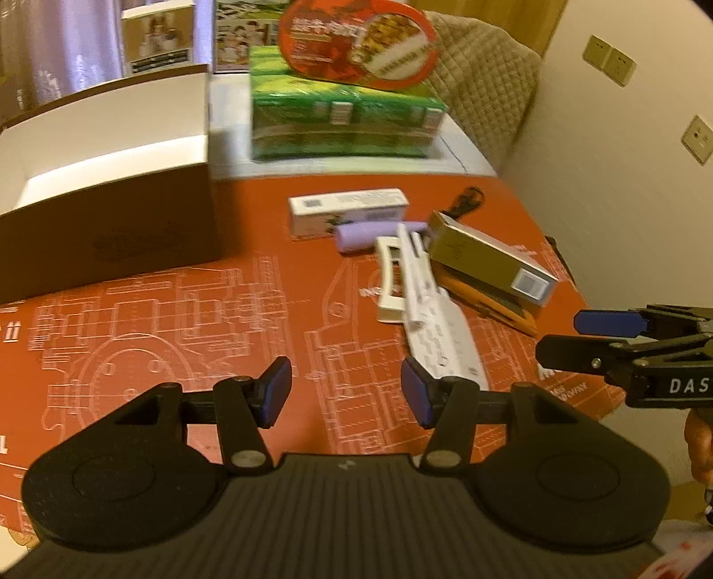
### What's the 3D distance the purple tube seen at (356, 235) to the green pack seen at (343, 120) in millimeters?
169 mm

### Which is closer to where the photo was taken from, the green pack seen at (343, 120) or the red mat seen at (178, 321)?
the red mat

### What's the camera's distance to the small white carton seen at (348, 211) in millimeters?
338 mm

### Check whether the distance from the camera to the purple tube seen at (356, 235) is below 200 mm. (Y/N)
N

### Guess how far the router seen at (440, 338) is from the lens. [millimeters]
241 mm

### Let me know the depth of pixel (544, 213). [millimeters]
912 mm

